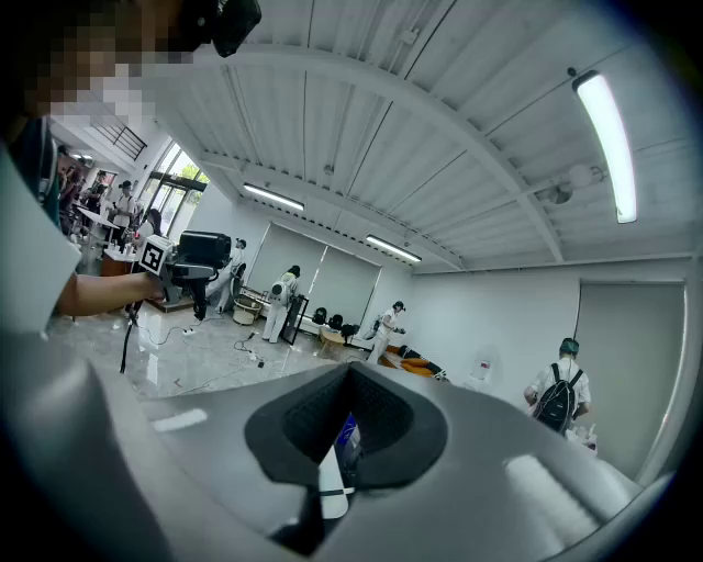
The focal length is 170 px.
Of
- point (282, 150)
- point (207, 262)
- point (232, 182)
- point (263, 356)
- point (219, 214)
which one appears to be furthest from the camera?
point (219, 214)

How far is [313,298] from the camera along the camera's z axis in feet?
15.530

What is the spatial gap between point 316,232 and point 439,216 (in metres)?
3.284

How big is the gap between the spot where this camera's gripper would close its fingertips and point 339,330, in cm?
488.7

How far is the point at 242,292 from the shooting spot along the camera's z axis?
3951 millimetres

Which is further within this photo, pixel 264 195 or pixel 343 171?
pixel 264 195

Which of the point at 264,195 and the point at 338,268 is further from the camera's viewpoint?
the point at 338,268

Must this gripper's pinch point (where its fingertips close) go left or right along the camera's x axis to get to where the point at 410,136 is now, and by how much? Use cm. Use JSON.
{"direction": "right", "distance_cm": 55.9}

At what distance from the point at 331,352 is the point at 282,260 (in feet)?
9.169

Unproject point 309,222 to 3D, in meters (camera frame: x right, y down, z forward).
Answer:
(-1.149, -1.633, 4.428)

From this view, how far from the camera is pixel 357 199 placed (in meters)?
2.599

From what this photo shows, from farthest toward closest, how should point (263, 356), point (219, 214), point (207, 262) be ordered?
point (219, 214) > point (263, 356) > point (207, 262)

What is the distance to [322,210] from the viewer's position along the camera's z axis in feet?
11.368

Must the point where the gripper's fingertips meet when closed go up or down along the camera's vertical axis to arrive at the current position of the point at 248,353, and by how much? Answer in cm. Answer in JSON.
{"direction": "down", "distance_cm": 113.9}

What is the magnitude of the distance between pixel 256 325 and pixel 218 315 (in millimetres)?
916

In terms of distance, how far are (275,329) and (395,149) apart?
3.483m

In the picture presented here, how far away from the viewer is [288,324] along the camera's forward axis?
3505 mm

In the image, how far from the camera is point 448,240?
9.085 ft

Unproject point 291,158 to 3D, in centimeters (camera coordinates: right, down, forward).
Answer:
(-84.8, -176.9, 200.7)

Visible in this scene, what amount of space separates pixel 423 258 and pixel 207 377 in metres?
4.833

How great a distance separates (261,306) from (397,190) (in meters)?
3.899

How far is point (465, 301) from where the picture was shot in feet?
10.006

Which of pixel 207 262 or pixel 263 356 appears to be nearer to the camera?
pixel 207 262

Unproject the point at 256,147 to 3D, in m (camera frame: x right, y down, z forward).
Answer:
(-1.392, -1.977, 1.869)

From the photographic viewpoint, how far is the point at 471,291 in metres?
2.964

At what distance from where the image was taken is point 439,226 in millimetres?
2465

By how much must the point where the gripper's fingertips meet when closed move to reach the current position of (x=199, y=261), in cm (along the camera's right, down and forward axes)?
(-35.3, -9.7, 20.6)
